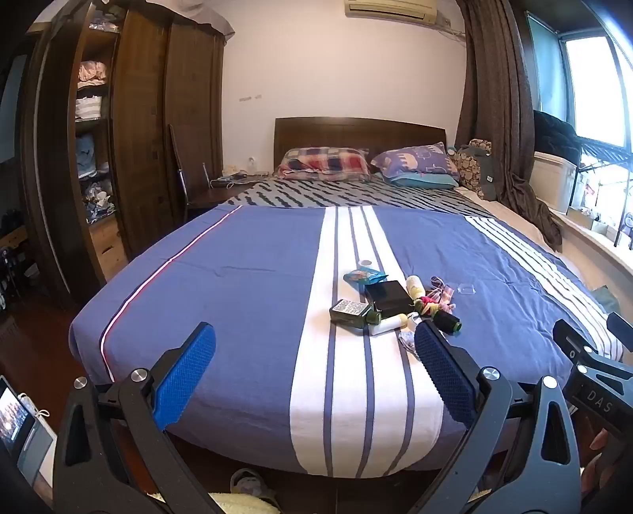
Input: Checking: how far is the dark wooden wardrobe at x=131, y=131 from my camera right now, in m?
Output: 0.978 m
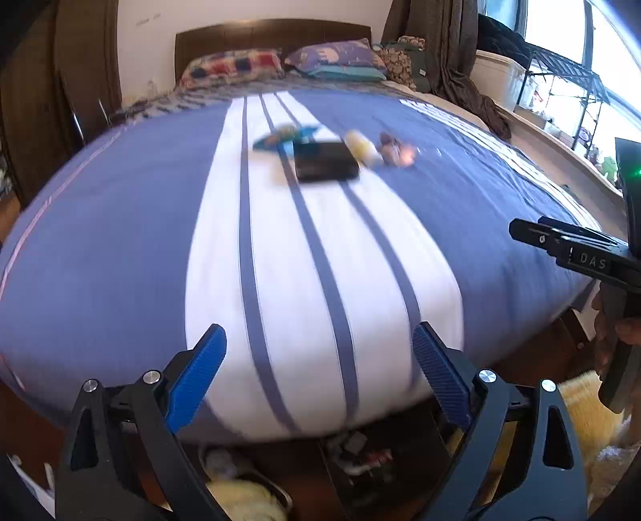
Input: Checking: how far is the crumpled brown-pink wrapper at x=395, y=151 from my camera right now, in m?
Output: 0.306 m
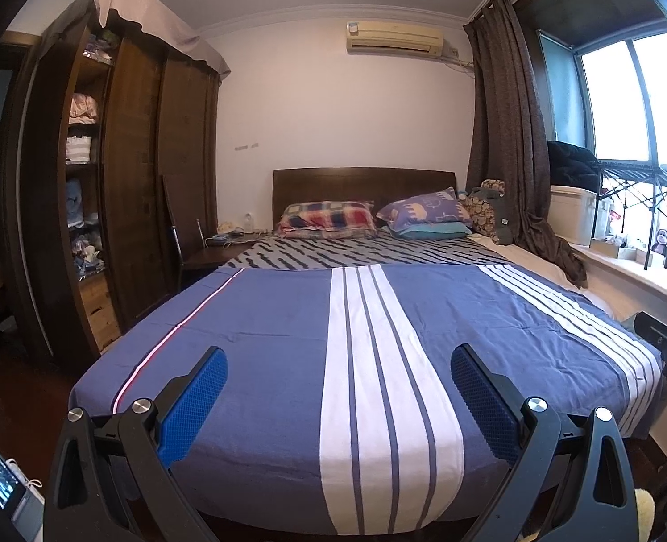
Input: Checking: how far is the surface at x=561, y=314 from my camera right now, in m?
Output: 0.613 m
